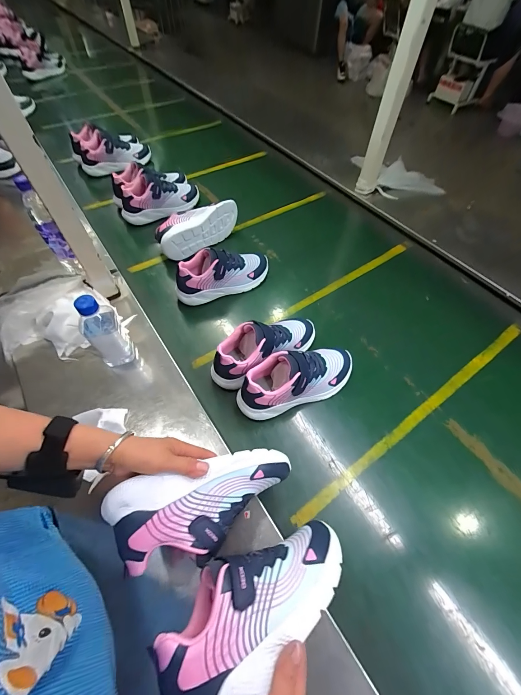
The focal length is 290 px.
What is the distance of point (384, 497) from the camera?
49.0 cm

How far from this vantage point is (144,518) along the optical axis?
1.079ft

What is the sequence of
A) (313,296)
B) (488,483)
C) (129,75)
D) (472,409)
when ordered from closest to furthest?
1. (488,483)
2. (472,409)
3. (313,296)
4. (129,75)

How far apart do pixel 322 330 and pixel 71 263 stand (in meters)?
0.605

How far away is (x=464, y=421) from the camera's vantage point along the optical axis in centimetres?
56.7

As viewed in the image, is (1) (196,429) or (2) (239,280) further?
(2) (239,280)

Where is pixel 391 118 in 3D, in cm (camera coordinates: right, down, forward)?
(34.8, -61.1, 77.7)

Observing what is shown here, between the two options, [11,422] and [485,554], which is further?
[485,554]

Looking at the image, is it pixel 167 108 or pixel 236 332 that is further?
pixel 167 108

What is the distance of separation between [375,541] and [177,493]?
32.6cm

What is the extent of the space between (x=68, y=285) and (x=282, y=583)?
0.648 m

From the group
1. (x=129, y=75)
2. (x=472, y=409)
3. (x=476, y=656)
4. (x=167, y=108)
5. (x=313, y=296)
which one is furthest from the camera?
(x=129, y=75)

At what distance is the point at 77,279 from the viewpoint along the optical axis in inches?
24.71

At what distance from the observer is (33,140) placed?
40.5cm

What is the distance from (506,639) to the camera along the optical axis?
39.2 cm

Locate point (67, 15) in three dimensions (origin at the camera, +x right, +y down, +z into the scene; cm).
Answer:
(-111.1, -190.4, 167.4)

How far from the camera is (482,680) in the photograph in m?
0.375

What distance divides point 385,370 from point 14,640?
0.626 meters

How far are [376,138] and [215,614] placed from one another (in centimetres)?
105.5

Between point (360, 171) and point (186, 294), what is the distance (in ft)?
2.197

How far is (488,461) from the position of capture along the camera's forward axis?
0.524m

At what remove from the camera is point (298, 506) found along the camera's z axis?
481mm

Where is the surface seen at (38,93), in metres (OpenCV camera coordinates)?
(-1.012, -1.154, 1.326)
